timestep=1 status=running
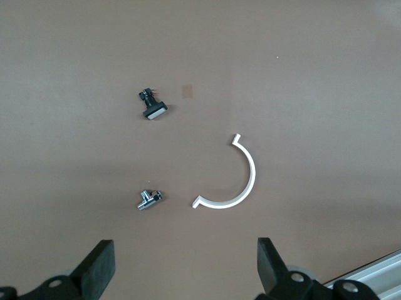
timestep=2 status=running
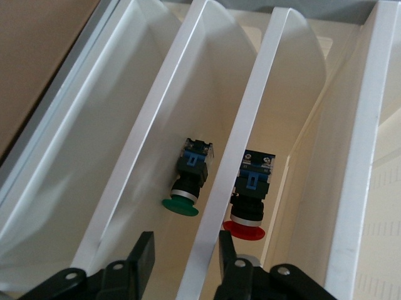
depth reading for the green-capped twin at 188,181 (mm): 248
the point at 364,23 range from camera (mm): 177
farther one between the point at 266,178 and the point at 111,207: point at 266,178
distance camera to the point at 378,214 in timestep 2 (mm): 226
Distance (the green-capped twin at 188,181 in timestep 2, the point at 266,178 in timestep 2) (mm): 81
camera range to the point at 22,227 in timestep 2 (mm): 169
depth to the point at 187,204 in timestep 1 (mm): 565
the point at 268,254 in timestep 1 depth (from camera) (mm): 126
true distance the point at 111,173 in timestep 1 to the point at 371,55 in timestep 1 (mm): 646
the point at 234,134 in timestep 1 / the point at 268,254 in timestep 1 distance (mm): 438
